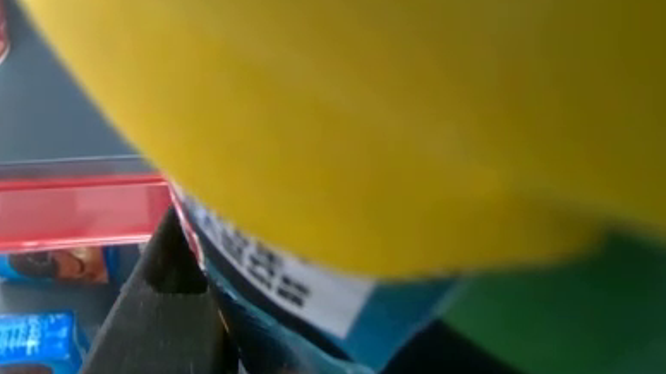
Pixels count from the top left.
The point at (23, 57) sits 31.4 cm from the camera.
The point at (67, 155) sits 28.0 cm from the camera.
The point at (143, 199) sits 28.3 cm from the camera.
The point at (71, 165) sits 27.6 cm from the camera.
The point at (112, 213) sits 28.4 cm from the camera.
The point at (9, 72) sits 30.6 cm from the camera.
